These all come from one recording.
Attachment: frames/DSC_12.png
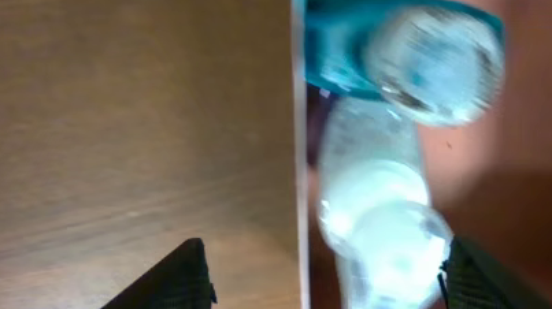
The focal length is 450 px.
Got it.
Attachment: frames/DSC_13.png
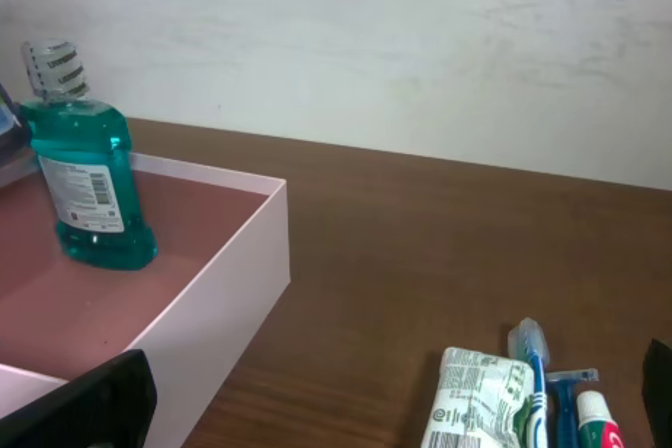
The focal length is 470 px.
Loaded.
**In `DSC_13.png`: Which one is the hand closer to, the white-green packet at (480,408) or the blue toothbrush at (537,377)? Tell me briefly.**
The white-green packet.

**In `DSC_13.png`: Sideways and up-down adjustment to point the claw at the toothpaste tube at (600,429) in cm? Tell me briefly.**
The move is 12.0 centimetres right and 14.9 centimetres down.

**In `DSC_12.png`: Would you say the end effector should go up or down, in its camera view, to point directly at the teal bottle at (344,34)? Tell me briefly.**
Move up in the image.

